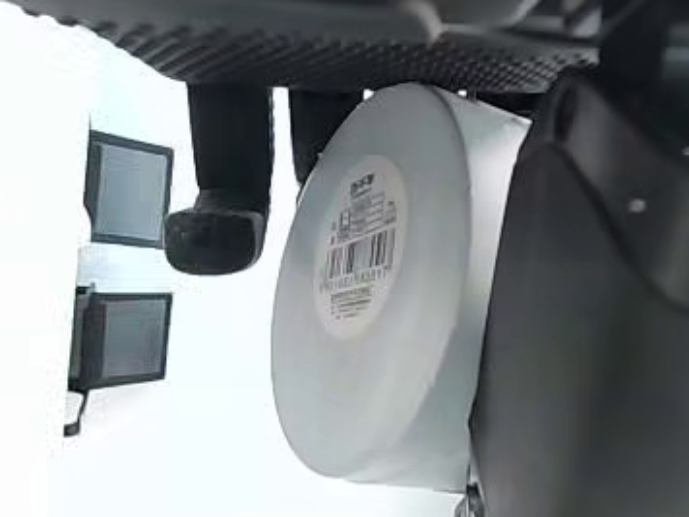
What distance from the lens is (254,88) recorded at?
4.75 inches

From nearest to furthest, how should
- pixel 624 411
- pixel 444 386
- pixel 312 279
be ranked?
pixel 624 411 → pixel 444 386 → pixel 312 279

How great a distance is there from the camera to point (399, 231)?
0.270 feet

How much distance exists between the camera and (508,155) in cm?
7.6

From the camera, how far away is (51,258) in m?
0.713

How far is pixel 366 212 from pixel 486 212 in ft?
0.085

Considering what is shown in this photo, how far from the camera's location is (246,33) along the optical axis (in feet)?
0.237

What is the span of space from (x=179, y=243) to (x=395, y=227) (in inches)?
2.67

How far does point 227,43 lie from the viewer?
8.0 cm

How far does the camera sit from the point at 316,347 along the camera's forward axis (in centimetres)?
9.6

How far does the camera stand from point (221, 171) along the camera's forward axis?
139 mm

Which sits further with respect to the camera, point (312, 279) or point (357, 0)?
point (312, 279)

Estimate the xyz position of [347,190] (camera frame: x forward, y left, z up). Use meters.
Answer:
(0.099, -0.001, 0.012)

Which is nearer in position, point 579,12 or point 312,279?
point 579,12

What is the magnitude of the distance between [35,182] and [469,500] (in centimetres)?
67.4

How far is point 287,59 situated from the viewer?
0.293 feet

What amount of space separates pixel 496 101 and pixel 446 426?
2.25 inches

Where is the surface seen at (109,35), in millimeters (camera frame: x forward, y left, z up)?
(75, 30, 28)

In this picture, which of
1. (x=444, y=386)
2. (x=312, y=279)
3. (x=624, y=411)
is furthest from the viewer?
(x=312, y=279)

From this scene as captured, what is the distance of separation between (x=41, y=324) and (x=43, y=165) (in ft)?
0.593

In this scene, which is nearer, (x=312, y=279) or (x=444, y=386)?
(x=444, y=386)

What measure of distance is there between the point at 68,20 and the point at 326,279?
2.07 inches

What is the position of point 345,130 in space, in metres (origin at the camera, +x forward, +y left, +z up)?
(0.106, 0.000, 0.024)
